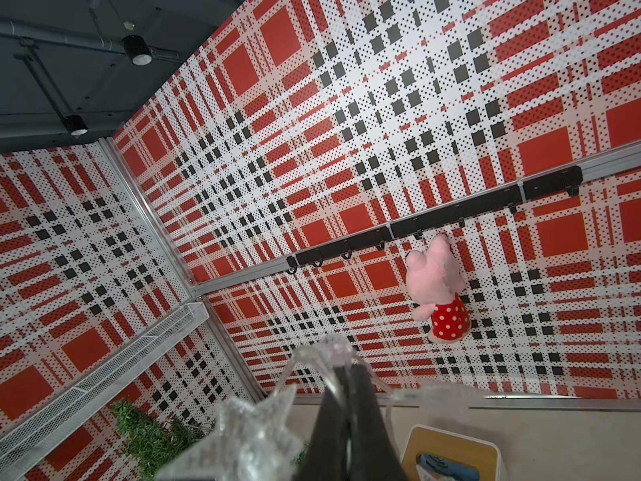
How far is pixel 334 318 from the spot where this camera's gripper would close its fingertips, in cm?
70.2

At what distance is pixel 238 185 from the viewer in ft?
2.34

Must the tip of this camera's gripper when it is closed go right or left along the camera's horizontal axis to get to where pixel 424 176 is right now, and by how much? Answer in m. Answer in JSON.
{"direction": "right", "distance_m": 0.194}

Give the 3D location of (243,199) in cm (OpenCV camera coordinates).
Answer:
(-19.6, -10.2, 72.4)

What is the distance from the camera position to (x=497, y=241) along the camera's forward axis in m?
0.50

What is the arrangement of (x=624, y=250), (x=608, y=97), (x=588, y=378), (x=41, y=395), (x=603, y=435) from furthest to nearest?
(x=41, y=395), (x=588, y=378), (x=603, y=435), (x=624, y=250), (x=608, y=97)

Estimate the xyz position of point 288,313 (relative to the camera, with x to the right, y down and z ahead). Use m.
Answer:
(-0.095, 0.209, 0.843)

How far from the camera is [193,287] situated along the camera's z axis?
936 millimetres

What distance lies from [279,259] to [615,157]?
667mm

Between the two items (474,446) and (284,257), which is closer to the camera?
(474,446)

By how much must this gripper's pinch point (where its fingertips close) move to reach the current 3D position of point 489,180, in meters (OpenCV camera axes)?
(0.299, -0.152, 0.366)

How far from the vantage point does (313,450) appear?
6.4 cm

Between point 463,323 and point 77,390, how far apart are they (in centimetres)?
85.9

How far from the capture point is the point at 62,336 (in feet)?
2.29

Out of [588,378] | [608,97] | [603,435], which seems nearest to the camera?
[608,97]

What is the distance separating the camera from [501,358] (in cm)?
61.0

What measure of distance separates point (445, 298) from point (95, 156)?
1000 mm

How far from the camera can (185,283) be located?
0.94 meters

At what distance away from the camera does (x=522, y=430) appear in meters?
0.52

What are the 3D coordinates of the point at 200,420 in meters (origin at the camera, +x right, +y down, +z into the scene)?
(-0.374, 0.528, 0.898)

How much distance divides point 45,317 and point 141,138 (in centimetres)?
46.4

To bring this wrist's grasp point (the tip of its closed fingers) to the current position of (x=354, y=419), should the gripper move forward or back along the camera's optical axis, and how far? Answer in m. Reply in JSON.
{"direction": "back", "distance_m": 0.023}

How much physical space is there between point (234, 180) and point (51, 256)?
1.522 ft

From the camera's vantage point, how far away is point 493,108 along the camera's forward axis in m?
0.42

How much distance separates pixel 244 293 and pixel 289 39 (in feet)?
2.15

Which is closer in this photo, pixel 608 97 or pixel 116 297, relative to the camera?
pixel 608 97

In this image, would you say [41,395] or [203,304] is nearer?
[41,395]
